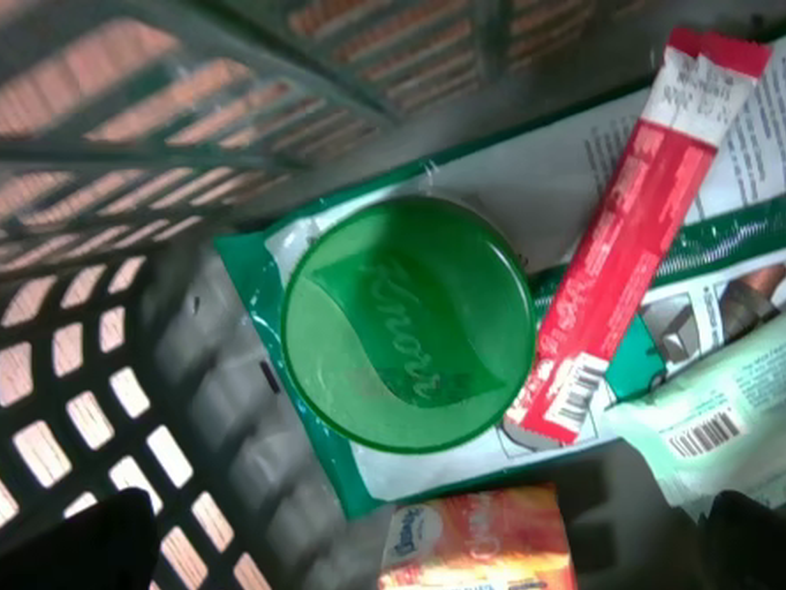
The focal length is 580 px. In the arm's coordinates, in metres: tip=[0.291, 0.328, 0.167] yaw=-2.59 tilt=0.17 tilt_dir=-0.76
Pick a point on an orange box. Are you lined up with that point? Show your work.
Orange box: at (476, 550)
Going straight down, the gripper lands at: (429, 390)
Offset right in the picture ≈ 0.017 m
Offset up in the picture ≈ -0.094 m
Picture right, in the arm's axes = (cos(yaw), sin(yaw)) = (cos(-2.59), sin(-2.59)) = (-0.852, -0.524)
Picture up, in the arm's axes = (-sin(yaw), cos(yaw)) = (0.524, -0.852)
Move = offset right × picture right + offset up × picture up = 0.017 × (-0.852, -0.524) + (-0.094) × (0.524, -0.852) = (-0.064, 0.071) m
Target = tip + move = (0.291, 0.328) + (-0.064, 0.071) = (0.227, 0.399) m
Length of the move = √((-0.064)² + 0.071²) = 0.096 m
Lined up (within 0.02 m)? 0.096 ≥ 0.02, so no
